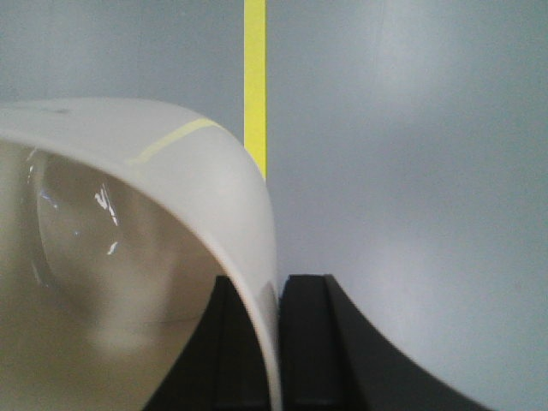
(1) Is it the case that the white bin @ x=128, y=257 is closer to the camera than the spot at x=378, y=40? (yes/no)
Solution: yes
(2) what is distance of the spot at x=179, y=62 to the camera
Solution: around 1.183 metres
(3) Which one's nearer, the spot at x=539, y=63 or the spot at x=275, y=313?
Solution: the spot at x=275, y=313
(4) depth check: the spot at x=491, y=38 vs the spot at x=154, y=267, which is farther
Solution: the spot at x=491, y=38
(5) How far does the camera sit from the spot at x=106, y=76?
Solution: around 1.200 metres
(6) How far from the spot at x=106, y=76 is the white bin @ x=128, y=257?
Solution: around 1.156 metres
